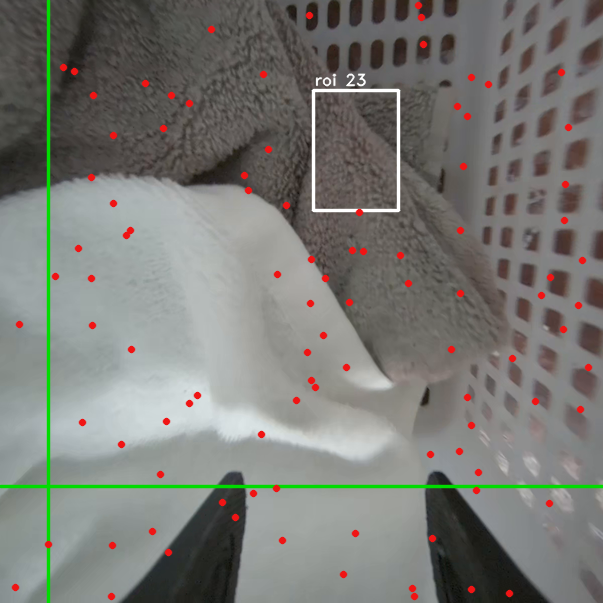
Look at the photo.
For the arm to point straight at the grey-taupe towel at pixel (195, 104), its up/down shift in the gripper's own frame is 4 inches up.
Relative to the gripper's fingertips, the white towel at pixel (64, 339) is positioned 3 inches left, 1 inch up and 1 inch forward.
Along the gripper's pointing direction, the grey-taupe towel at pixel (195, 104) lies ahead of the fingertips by 2 inches.
